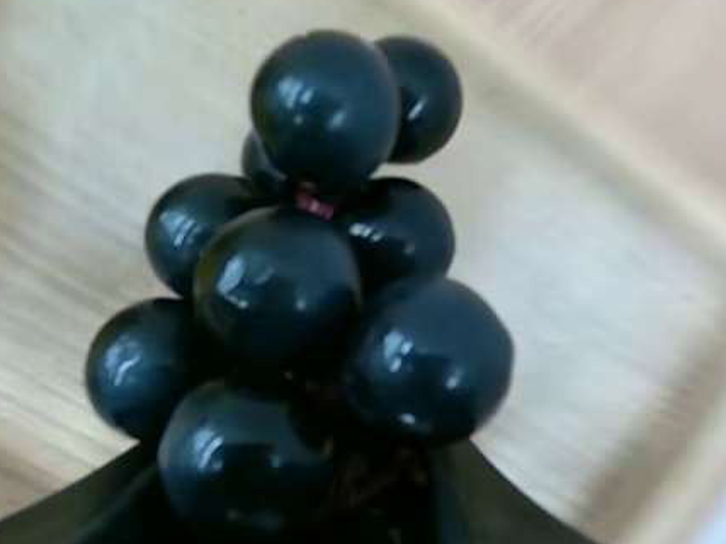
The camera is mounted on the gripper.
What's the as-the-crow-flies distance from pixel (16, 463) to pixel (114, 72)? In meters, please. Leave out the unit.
0.099
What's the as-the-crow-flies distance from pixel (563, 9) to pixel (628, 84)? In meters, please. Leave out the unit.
0.026
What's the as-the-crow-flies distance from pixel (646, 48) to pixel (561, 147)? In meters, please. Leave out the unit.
0.037
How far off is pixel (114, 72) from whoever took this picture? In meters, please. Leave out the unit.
0.151
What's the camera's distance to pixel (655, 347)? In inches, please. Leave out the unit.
6.7
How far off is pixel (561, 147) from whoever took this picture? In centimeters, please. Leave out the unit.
15.8
